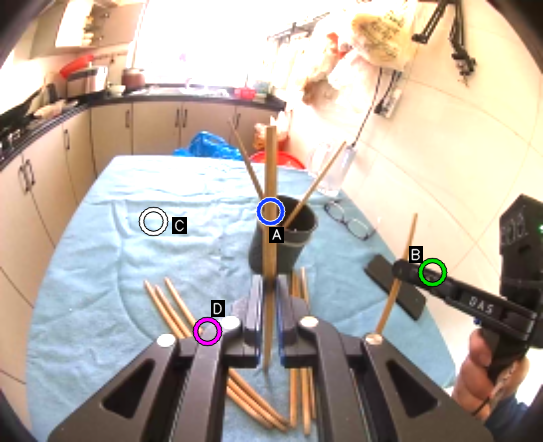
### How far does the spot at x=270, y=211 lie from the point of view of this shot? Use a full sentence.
In this image, the depth of the spot at x=270, y=211 is roughly 4.3 inches.

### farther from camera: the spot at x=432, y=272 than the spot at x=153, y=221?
No

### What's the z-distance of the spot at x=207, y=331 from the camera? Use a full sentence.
Seen from the camera, the spot at x=207, y=331 lies at a depth of 2.8 inches.

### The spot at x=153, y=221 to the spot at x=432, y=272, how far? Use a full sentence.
The spot at x=153, y=221 and the spot at x=432, y=272 are 15.6 inches apart.

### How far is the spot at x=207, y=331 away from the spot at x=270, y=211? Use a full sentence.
The estimated distance from the spot at x=270, y=211 to the spot at x=207, y=331 is 2.6 inches.

